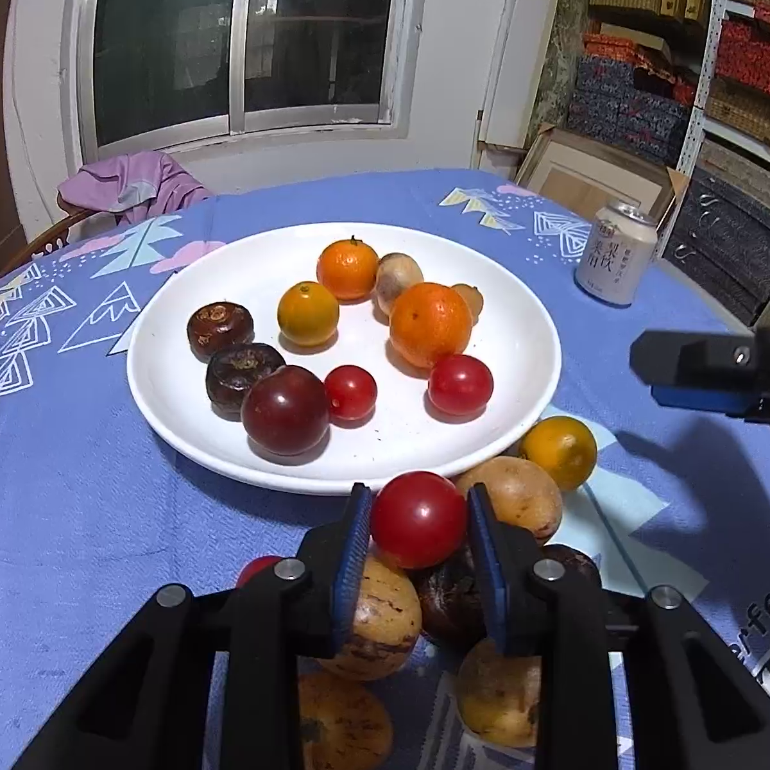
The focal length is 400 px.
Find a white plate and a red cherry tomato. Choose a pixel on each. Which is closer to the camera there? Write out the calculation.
White plate: pixel (514, 339), depth: about 24.8 cm
Red cherry tomato: pixel (418, 518), depth: about 10.9 cm
Depths: 10.9 < 24.8
Answer: red cherry tomato
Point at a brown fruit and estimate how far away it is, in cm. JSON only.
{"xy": [525, 495], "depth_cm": 14.0}
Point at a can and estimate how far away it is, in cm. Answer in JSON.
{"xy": [621, 243], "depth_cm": 29.3}
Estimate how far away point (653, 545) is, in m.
0.17
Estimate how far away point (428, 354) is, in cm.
20.6
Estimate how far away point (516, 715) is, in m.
0.09
